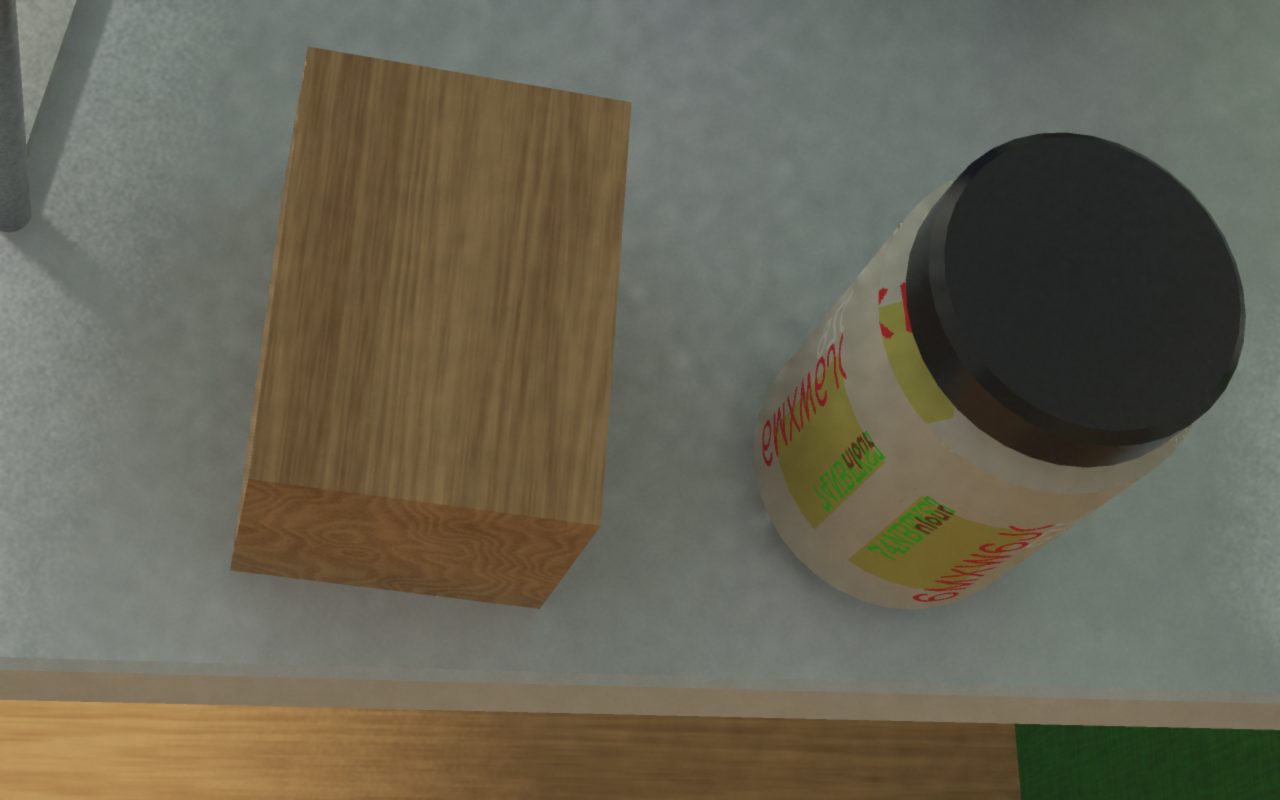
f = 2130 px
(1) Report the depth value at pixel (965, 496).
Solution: ~14.7 inches
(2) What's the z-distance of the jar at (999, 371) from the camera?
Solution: ~13.6 inches
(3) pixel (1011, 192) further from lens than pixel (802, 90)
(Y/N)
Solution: N
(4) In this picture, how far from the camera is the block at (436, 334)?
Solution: ~14.8 inches
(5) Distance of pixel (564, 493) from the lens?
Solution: ~14.6 inches
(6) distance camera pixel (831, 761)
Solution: ~54.0 inches
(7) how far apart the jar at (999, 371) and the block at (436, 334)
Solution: ~3.9 inches
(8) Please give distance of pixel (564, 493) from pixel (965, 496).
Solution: ~2.8 inches
